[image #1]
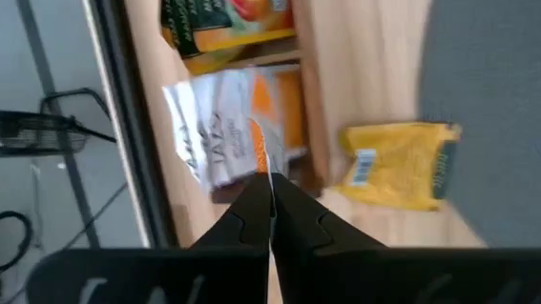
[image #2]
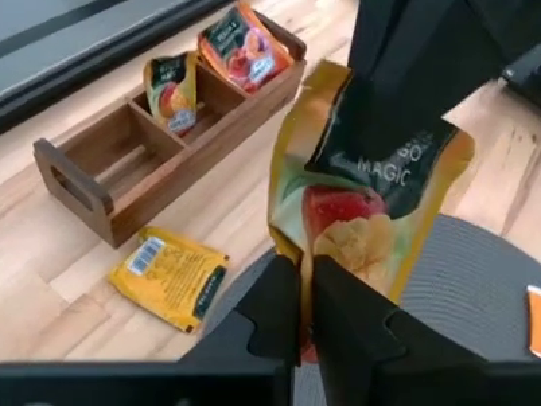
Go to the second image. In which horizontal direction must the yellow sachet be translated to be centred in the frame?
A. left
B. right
B. right
